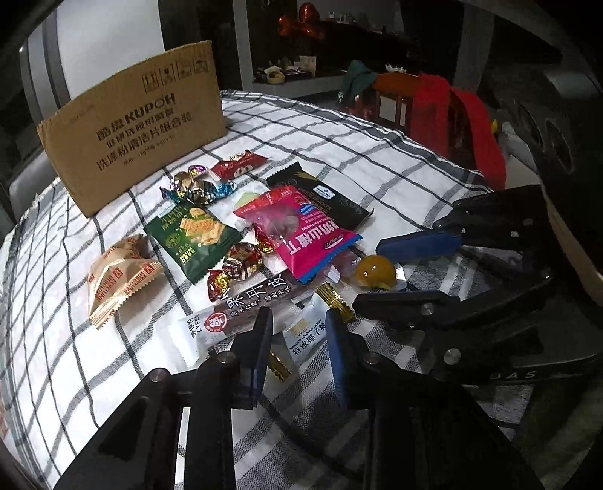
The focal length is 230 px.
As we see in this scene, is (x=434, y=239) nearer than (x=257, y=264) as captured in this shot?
Yes

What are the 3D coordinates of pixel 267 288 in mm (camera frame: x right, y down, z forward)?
(-18, 19, 134)

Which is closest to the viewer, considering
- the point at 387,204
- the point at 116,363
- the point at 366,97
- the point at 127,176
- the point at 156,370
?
the point at 156,370

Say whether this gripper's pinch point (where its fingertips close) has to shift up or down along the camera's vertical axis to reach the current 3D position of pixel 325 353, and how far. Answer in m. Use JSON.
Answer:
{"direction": "down", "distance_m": 0.020}

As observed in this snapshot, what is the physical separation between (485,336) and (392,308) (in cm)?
5.2

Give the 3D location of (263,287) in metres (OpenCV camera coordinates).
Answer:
(-0.021, 0.018, 0.135)

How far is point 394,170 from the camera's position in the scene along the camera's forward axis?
0.757 feet

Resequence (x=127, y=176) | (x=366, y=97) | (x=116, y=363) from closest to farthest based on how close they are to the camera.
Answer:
(x=116, y=363)
(x=127, y=176)
(x=366, y=97)

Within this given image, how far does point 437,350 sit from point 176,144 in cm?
33.1

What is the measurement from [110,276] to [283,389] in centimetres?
13.4

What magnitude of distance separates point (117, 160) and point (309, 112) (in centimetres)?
30.7

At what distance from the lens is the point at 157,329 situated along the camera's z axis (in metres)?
0.131

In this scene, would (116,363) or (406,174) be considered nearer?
(116,363)

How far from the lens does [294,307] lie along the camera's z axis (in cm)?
13.8

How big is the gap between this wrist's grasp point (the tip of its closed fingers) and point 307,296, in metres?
0.016

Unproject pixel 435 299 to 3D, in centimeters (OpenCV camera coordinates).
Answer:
(6.2, 2.0, 9.2)

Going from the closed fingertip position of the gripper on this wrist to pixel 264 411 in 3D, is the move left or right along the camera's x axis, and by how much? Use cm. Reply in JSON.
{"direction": "left", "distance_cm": 1.8}

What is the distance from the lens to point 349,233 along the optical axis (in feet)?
0.524

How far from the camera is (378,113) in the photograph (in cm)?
48.1

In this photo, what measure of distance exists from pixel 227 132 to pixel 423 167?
0.912 ft

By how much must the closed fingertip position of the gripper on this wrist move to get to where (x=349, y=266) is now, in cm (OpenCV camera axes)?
(3.5, -2.8, 2.6)

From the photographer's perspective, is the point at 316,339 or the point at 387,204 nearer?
the point at 316,339

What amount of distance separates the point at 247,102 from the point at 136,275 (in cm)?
43.1

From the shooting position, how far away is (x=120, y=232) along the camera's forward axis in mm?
189

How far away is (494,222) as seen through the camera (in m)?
0.097

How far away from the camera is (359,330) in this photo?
13.1 cm

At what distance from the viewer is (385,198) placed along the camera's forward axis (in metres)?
0.200
